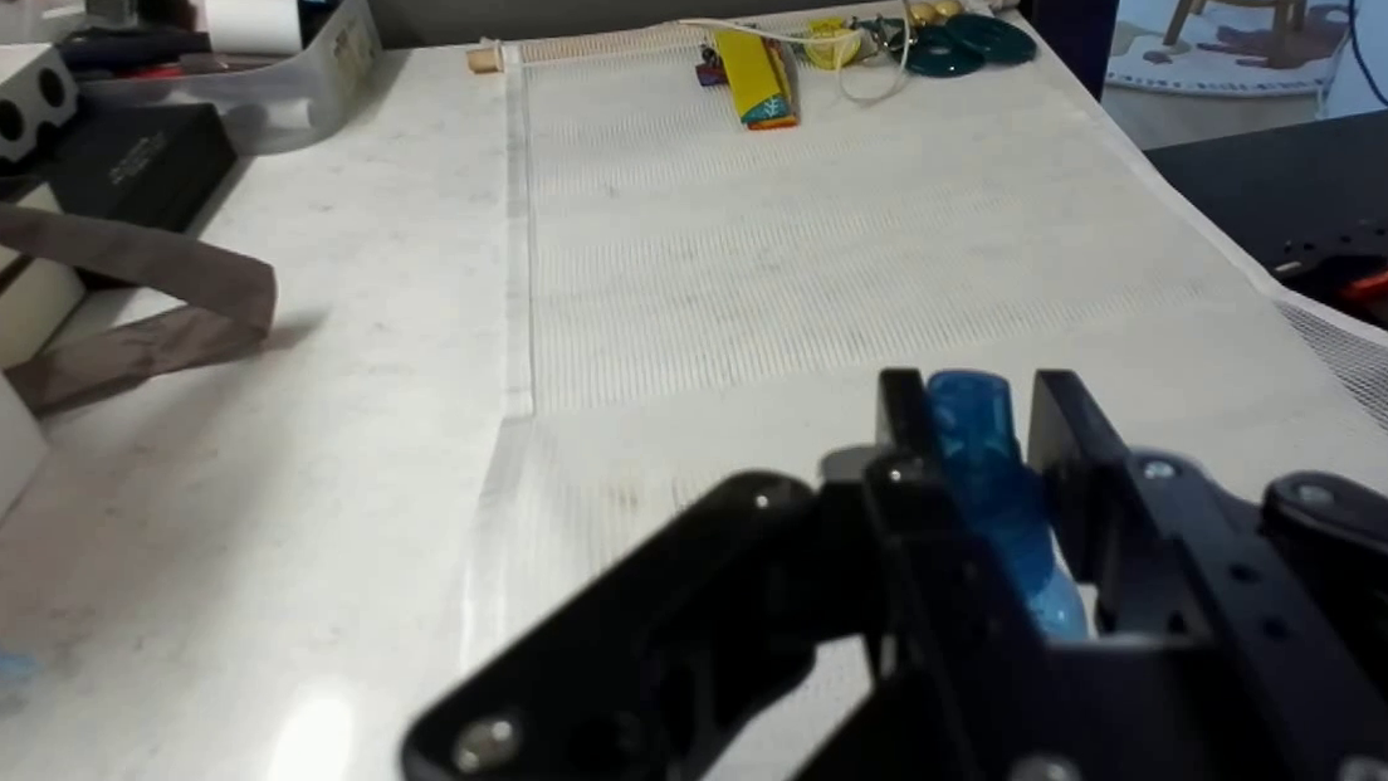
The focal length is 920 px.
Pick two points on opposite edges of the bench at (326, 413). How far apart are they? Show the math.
Real span: about 15.3 cm
Edge pixels: (64, 413), (501, 413)
Apparent span = 501 - 64 = 437 px
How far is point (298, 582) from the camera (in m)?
0.268
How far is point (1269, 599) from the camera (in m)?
0.094
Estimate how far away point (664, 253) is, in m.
0.395
